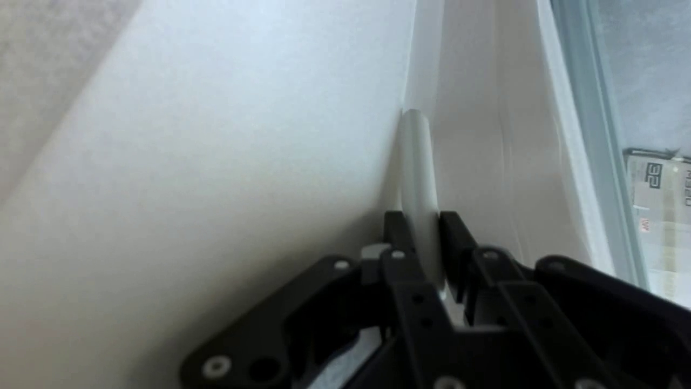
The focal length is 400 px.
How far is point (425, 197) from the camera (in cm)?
16.2
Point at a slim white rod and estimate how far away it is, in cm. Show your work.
Location: (415, 156)
Edge pixels: (401, 203), (437, 199)
Size in the image = sqrt((437 - 401)^2 + (203 - 199)^2) = 36 px
Real size: about 1.5 cm
Depth = focal length * real size / size in the image = 400 * 1.5 / 36 = 16.7 cm
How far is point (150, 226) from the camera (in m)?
0.104
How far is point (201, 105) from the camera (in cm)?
11.7
